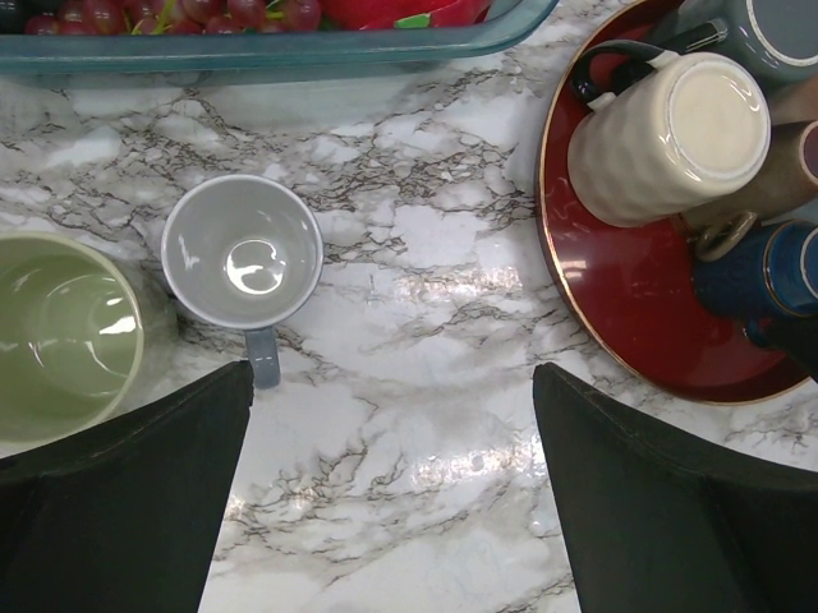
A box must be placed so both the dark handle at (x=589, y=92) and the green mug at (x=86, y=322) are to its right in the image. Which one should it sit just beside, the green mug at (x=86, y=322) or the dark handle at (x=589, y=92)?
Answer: The green mug.
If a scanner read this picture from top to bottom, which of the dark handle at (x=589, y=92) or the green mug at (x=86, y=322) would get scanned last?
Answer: The green mug.
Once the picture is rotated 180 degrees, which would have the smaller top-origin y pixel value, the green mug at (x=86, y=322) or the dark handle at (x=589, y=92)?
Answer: The green mug.
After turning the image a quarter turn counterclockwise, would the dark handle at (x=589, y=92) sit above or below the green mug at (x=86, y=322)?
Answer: Above.
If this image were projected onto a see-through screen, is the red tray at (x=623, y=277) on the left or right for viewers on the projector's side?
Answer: Right.
